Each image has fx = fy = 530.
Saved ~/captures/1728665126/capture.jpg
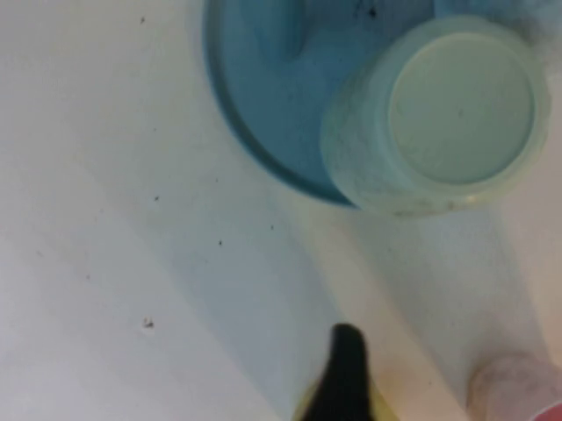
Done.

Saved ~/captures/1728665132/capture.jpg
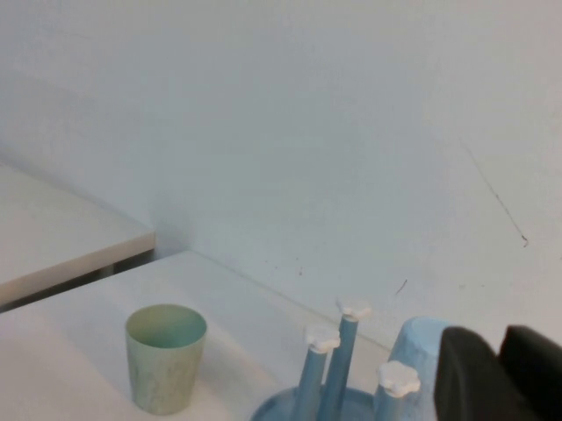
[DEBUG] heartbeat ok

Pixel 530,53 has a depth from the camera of 51.8 centimetres.
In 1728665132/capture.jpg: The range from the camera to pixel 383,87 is 61.6 centimetres.
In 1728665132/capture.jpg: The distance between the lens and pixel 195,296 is 75.5 centimetres.
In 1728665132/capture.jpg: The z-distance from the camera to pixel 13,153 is 116.8 centimetres.
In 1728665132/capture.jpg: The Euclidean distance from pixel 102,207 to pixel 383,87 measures 62.7 centimetres.
